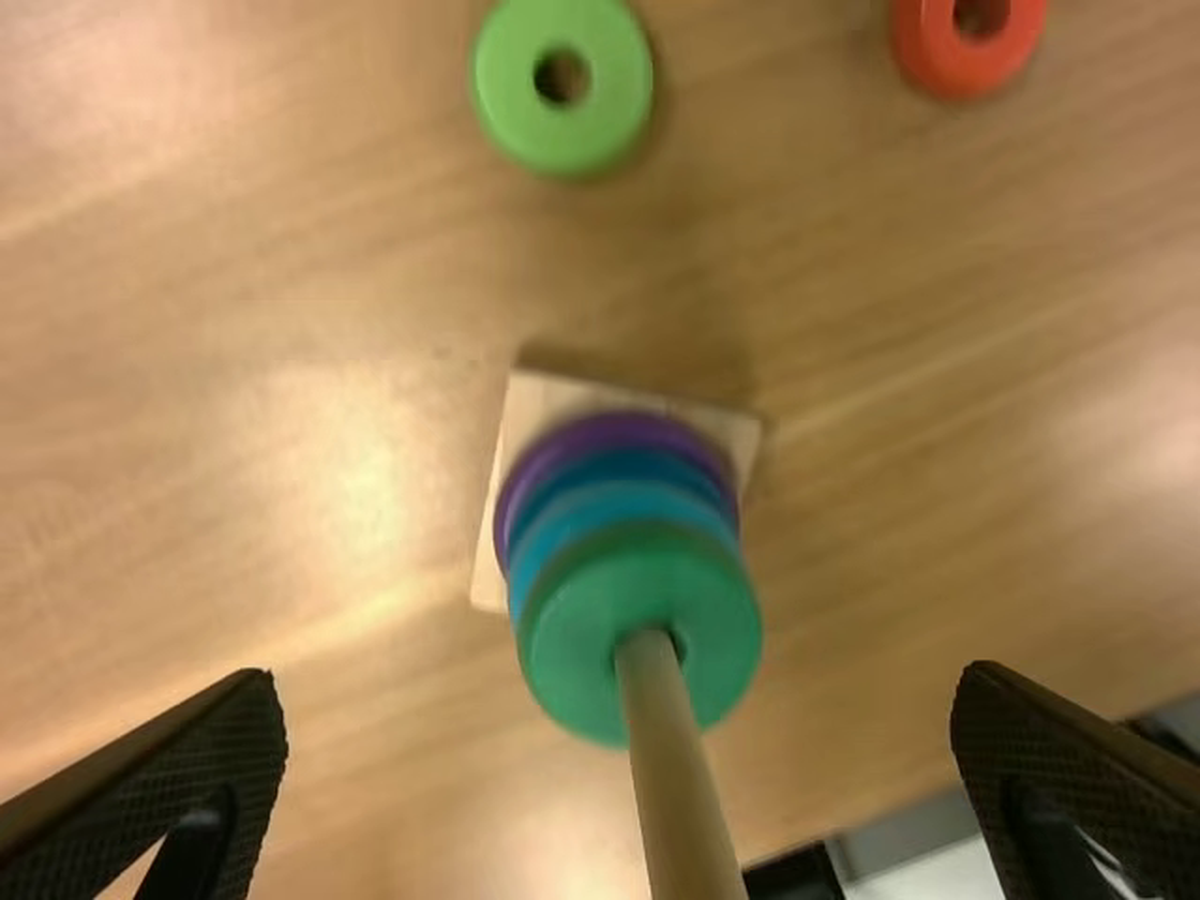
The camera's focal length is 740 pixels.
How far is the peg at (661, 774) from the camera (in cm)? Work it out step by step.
Actual size ≈ 1.4 cm
Endpoints: (634, 782), (708, 761)
Size in pixels = √((708 - 634)² + (782 - 761)²) = 77 px
Distance from the camera = focal length × actual size / size in pixels = 740 × 1.4 / 77 = 13.5 cm
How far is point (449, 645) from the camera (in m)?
0.275
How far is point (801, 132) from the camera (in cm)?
23.2
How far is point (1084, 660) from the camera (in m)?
0.305
